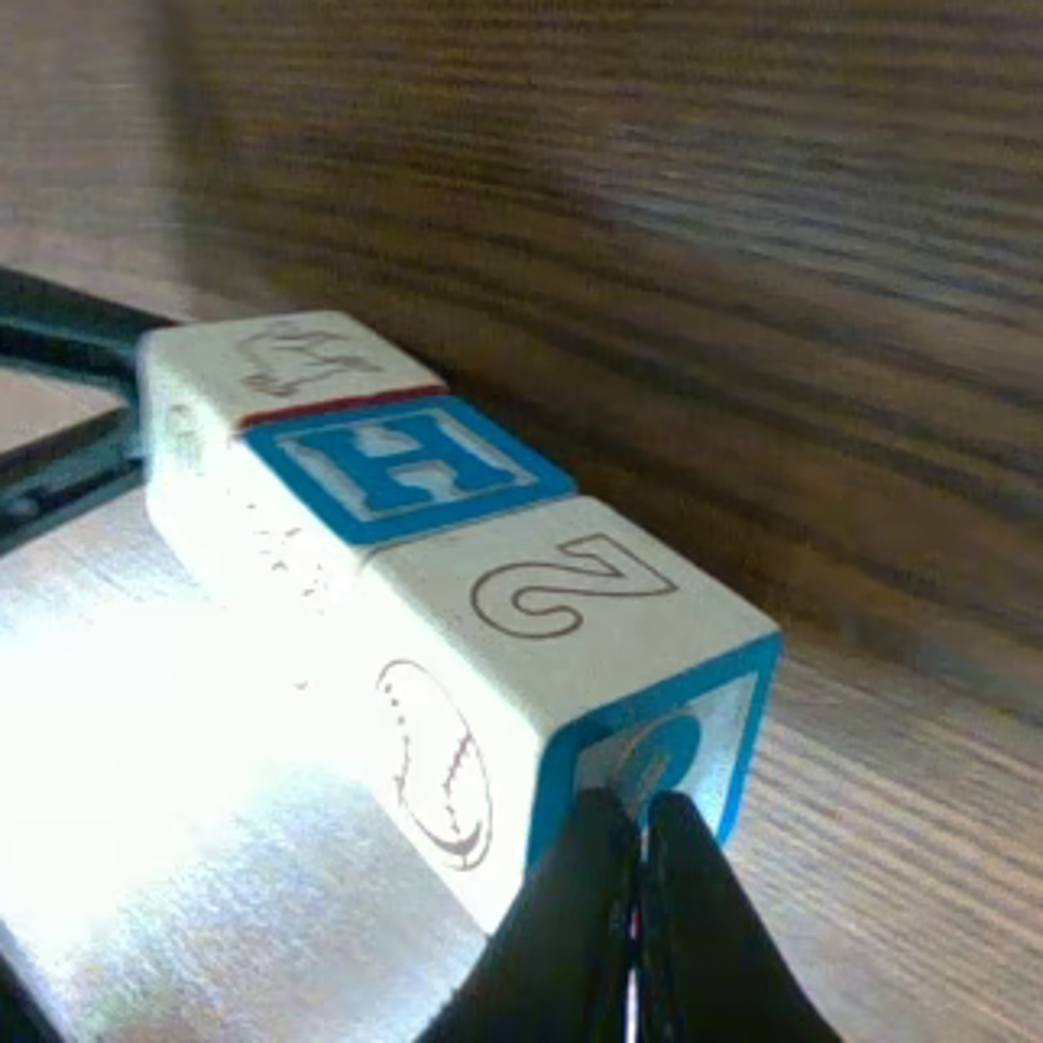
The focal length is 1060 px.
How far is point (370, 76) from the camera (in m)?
0.144
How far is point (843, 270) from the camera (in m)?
0.104
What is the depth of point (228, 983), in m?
0.262
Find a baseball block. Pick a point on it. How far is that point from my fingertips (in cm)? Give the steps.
Where the fingertips would meet: at (623, 842), depth ≈ 9.5 cm
Baseball block: at (565, 665), depth ≈ 9.2 cm
Ahead = object depth - fingertip depth = 9.2 - 9.5 = -0.3 cm
Right of the fingertips ≈ -0.5 cm
Down from the fingertips ≈ -1.7 cm
Straight-line distance = √(ahead² + right² + down²) = √((-0.3)² + (-0.5)² + (-1.7)²) = 1.8 cm
